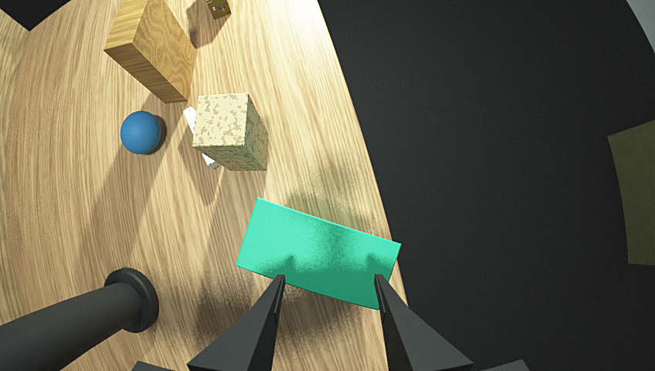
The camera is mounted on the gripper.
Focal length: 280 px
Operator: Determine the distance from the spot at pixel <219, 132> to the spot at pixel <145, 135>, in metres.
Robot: 0.151 metres.
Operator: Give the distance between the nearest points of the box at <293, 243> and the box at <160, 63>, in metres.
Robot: 0.199 metres.
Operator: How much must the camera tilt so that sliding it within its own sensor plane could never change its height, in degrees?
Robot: 8 deg.
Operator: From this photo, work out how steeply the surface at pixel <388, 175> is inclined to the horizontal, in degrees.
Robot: 0 deg.
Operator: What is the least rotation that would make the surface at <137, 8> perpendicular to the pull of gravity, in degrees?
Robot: 0 deg.
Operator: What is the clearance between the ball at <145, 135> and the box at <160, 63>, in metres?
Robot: 0.024 metres.
